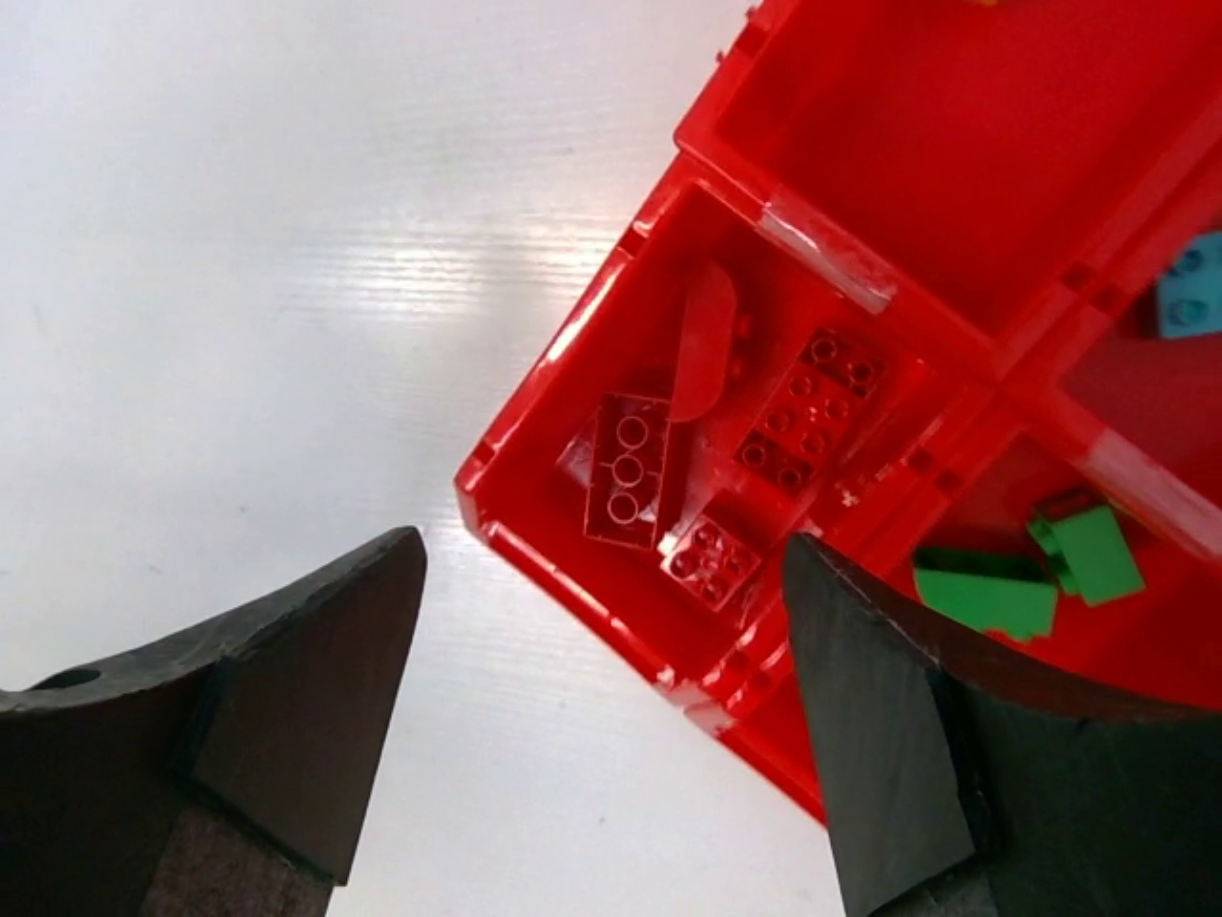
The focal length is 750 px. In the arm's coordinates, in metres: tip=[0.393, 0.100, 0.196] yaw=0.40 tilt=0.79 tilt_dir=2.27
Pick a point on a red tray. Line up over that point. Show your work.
Red tray: at (917, 134)
Going straight down, the gripper lands at: (734, 450)
Offset right in the picture ≈ 0.065 m
Offset up in the picture ≈ 0.117 m
Picture right, in the arm's axes = (cos(yaw), sin(yaw)) = (cos(0.40), sin(0.40)) = (0.921, 0.389)
Picture up, in the arm's axes = (-sin(yaw), cos(yaw)) = (-0.389, 0.921)
Move = offset right · picture right + offset up · picture up = 0.065 · (0.921, 0.389) + 0.117 · (-0.389, 0.921) = (0.014, 0.133) m
New position = tip + move = (0.393, 0.100) + (0.014, 0.133) = (0.407, 0.233) m
Length of the move = √(0.014² + 0.133²) = 0.134 m
Lined up before moving (within 0.02 m)? 0.134 ≥ 0.02, so no
